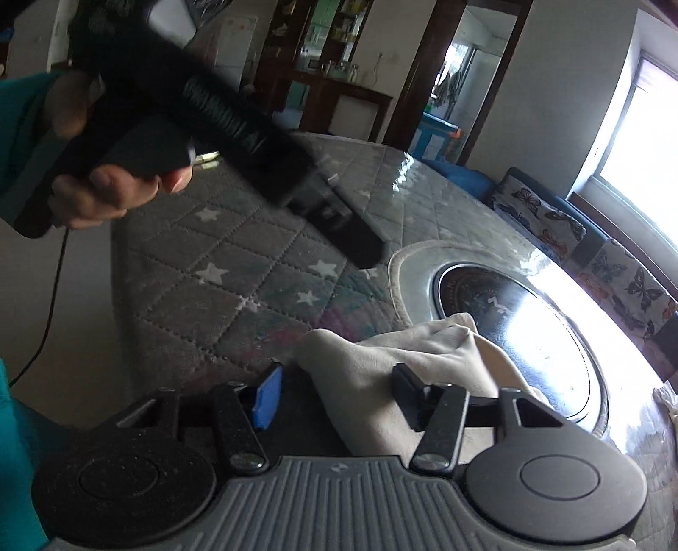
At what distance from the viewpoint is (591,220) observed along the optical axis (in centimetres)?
149.1

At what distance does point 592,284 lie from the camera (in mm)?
1314

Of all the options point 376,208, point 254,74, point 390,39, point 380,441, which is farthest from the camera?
point 254,74

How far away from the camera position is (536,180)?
164.5 centimetres

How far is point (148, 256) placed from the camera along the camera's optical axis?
0.711 feet

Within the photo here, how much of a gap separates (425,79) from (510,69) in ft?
2.906

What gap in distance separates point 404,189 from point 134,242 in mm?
437

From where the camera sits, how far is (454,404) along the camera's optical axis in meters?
0.083

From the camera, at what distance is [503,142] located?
1780 millimetres

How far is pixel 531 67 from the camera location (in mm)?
1414

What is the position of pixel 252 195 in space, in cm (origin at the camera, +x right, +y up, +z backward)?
(-9.9, 11.2, -33.9)

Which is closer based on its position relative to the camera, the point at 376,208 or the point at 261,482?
the point at 261,482

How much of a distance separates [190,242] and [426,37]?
9.426 ft

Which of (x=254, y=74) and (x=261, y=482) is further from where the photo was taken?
(x=254, y=74)

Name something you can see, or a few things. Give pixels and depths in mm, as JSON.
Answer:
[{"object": "cloth", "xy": [367, 385], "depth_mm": 146}]

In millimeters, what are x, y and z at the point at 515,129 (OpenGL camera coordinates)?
(1198, 1112, -1686)

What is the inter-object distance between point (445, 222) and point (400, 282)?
22.5cm

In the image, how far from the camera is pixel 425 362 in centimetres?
16.9
